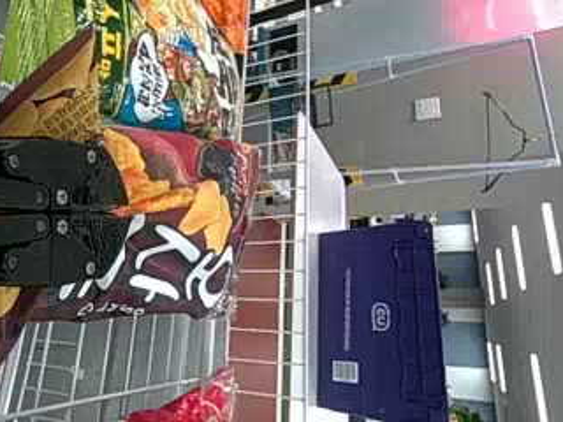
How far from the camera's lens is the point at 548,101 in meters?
1.87

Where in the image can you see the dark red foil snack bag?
[182, 238]

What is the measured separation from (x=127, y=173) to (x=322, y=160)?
45.82 inches

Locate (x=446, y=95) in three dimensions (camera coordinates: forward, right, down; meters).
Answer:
(2.077, 0.869, -0.613)

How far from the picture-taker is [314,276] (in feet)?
3.71

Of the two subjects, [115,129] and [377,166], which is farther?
[377,166]

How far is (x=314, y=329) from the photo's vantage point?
3.586ft

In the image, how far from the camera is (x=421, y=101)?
2120 millimetres

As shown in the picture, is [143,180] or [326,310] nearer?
[143,180]

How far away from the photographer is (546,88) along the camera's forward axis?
6.203ft

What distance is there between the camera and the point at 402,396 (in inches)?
37.86

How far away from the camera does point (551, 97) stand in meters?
1.87

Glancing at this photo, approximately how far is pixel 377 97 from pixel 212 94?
6.789 ft

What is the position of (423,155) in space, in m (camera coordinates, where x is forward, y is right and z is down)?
(2.063, 0.742, -0.293)

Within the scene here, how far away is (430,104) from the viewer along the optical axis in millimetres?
2099

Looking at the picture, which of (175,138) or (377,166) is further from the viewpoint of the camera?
(377,166)

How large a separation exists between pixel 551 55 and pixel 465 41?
17.20 inches

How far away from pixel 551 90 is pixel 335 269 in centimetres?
153.7
